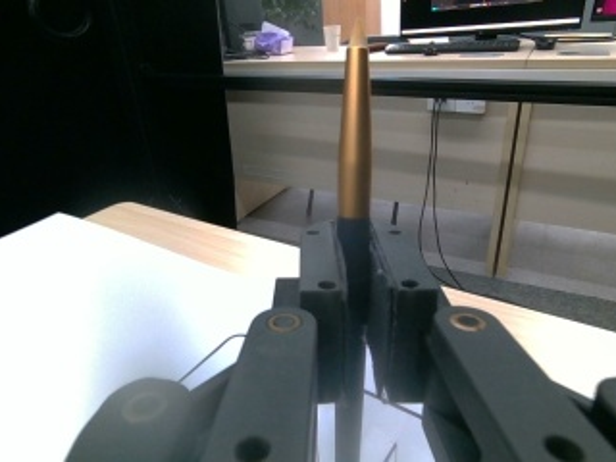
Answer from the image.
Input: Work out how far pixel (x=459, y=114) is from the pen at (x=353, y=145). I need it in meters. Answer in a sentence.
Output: Measured point to point, pixel (x=459, y=114) and the pen at (x=353, y=145) are 1.318 meters apart.
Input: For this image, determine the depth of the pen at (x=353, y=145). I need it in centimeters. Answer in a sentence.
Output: The estimated depth of the pen at (x=353, y=145) from the camera is 9.8 centimeters.
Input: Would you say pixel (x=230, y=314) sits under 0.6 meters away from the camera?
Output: Yes
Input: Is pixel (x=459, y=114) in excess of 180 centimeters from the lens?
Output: No
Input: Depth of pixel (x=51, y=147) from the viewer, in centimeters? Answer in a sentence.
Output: Pixel (x=51, y=147) is at a depth of 137.9 centimeters.
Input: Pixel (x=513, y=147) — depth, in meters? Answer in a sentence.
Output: The z-distance from the camera to pixel (x=513, y=147) is 1.253 meters.
